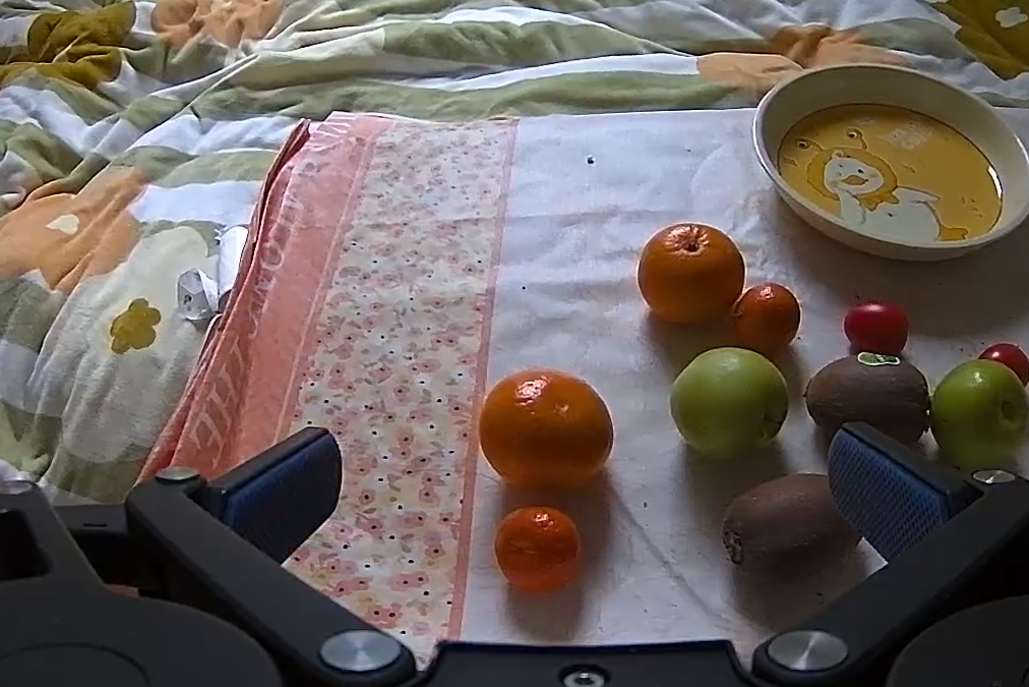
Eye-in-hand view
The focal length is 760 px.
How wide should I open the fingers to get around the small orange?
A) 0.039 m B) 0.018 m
A
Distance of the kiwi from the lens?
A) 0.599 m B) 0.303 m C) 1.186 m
B
